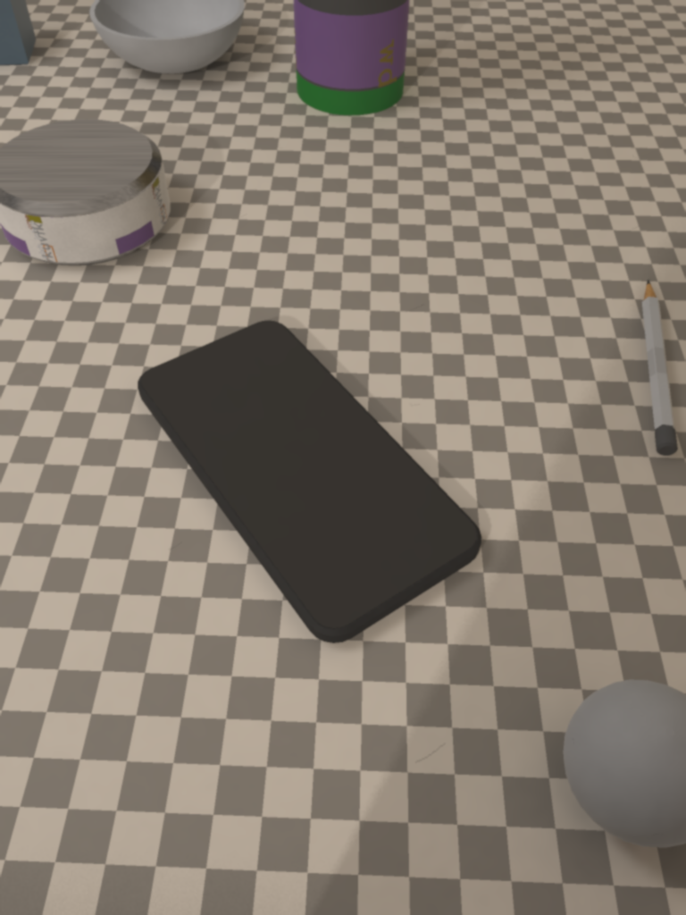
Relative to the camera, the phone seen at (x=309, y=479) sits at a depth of 29.3 centimetres.
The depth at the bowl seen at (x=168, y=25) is 54.5 centimetres.
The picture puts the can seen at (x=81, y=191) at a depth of 36.6 centimetres.
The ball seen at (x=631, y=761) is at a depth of 19.8 centimetres.
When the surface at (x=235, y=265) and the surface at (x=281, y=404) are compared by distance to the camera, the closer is the surface at (x=281, y=404).
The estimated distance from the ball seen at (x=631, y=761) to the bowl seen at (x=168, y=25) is 54.6 centimetres.
